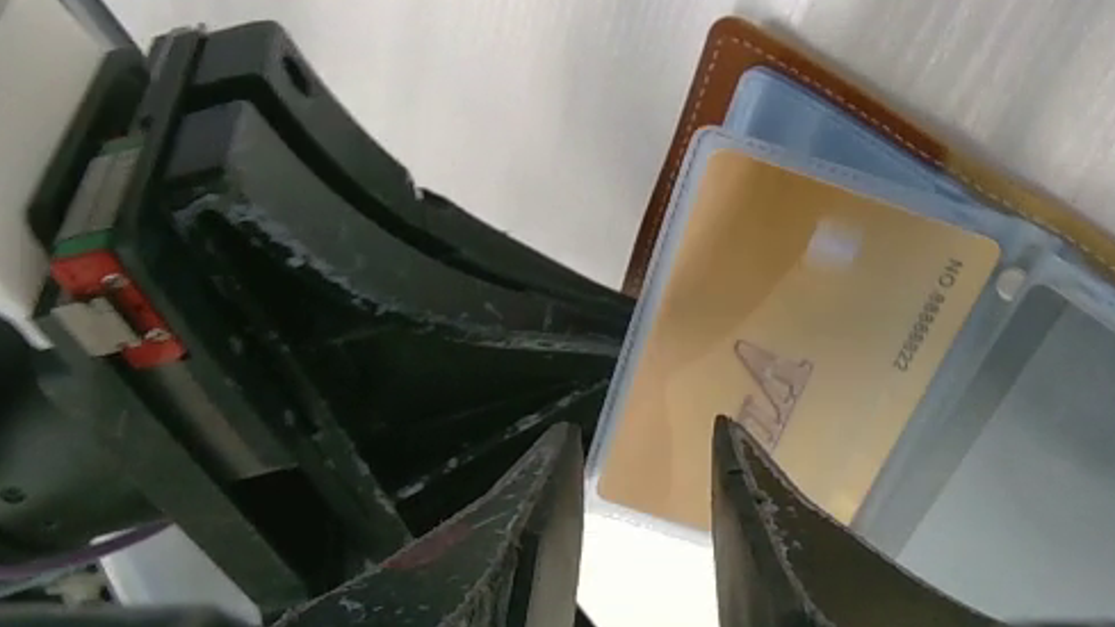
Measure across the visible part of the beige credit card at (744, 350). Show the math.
Physical size ≈ 5.2 cm
Endpoints: (652, 319), (913, 408)
Size in the image = sqrt((913 - 652)^2 + (408 - 319)^2) = 276 px
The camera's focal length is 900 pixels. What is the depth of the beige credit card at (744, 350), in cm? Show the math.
Depth = focal length * physical size / size in the image = 900 * 5.2 / 276 = 17.0 cm
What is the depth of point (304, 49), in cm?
33.5
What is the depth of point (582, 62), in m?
0.230
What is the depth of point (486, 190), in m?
0.273
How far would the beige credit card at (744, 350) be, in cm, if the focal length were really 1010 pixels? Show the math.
Depth = focal length * physical size / size in the image = 1010 * 5.2 / 276 = 19.0 cm
